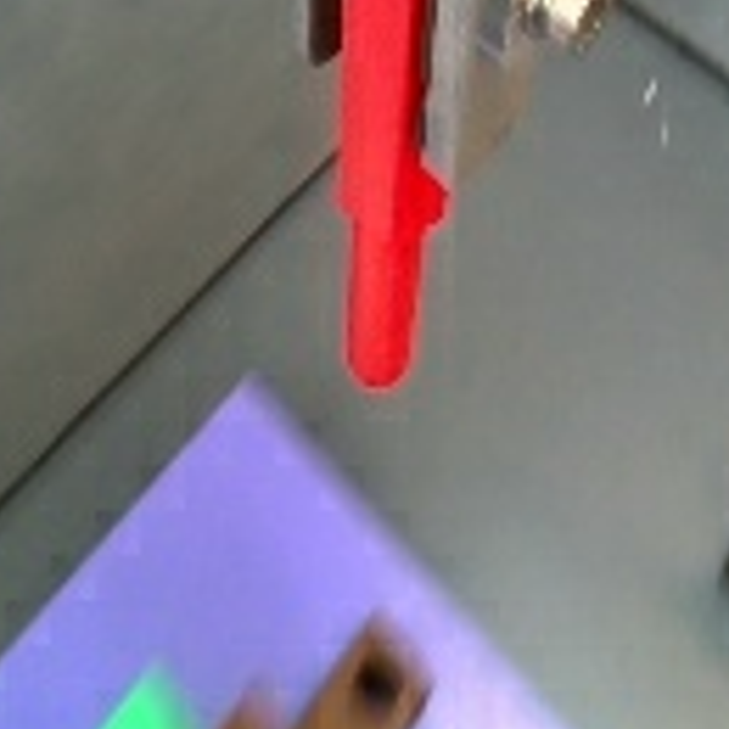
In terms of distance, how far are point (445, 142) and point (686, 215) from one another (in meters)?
0.43

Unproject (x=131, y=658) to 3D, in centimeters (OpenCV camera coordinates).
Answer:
(-9.2, 8.7, 35.5)

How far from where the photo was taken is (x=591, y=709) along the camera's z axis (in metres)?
0.41

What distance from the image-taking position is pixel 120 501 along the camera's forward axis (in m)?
0.44

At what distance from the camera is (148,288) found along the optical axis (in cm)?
46.7

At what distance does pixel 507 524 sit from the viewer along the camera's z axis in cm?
44.1

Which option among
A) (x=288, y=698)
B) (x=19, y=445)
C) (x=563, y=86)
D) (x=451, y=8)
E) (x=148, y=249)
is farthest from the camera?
(x=563, y=86)

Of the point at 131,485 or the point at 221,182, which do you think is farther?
the point at 221,182

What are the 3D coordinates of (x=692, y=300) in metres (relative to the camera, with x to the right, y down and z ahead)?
(0.185, -0.028, 0.498)

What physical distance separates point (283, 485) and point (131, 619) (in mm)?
74

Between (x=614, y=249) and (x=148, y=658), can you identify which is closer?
(x=148, y=658)

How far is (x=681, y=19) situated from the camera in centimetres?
57.4

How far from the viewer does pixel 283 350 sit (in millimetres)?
478

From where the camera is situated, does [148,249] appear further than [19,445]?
Yes

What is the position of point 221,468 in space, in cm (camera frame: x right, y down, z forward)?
(-6.3, 3.3, 38.9)

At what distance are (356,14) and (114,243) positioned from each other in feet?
1.14

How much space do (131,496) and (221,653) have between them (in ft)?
0.36

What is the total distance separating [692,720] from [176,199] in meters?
0.32

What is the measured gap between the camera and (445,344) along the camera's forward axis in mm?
482

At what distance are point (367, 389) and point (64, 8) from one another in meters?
0.21

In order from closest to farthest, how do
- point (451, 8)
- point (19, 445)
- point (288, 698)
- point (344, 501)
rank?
point (451, 8), point (288, 698), point (344, 501), point (19, 445)

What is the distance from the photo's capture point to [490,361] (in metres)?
0.48

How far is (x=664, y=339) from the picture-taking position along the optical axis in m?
0.49
